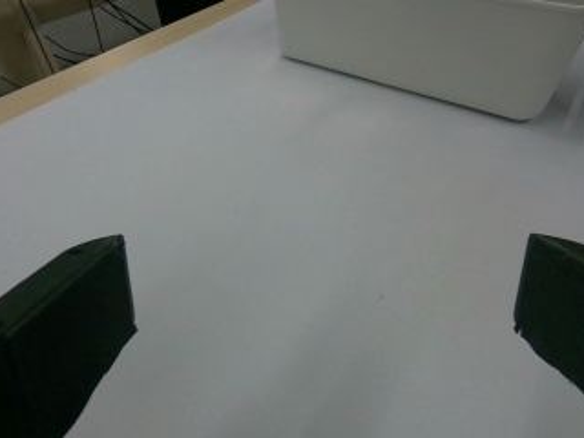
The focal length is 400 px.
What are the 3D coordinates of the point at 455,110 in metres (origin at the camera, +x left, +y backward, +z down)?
(-0.149, -0.360, -0.099)

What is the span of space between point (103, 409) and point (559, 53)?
37.0 centimetres

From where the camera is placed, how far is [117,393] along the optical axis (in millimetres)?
185

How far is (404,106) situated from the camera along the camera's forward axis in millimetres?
366

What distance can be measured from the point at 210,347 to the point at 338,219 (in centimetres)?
11.7

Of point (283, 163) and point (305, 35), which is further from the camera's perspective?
point (305, 35)

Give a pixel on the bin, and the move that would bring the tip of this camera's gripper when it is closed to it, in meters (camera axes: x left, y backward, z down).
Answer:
[442,46], offset (-0.115, -0.214, -0.151)

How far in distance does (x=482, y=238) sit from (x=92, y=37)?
2.017m

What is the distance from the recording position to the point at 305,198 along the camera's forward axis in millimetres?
281

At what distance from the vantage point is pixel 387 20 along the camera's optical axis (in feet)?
1.109

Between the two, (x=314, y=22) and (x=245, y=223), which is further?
(x=314, y=22)

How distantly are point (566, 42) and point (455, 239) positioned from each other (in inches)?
6.79

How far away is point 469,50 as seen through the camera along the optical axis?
318 mm

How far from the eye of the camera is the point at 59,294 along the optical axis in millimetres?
64

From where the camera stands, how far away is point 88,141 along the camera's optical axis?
33.1 cm

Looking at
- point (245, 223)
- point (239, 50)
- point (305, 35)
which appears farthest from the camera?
point (239, 50)

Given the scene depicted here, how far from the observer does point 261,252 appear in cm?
24.7

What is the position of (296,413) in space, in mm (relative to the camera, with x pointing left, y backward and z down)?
(-2, -179, 88)
